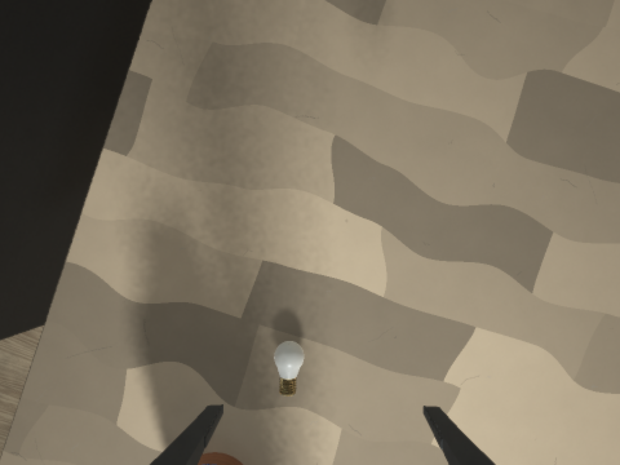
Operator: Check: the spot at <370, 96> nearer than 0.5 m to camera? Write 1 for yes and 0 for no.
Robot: 1
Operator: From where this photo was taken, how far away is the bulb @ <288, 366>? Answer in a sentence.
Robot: The bulb @ <288, 366> is at a depth of 27.3 cm.
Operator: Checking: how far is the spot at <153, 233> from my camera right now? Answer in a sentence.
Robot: The depth of the spot at <153, 233> is 29.9 cm.
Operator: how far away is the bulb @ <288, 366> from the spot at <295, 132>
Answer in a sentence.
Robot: As the crow flies, the spot at <295, 132> to the bulb @ <288, 366> is 19.0 cm.
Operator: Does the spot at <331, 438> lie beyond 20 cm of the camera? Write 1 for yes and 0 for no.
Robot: 1
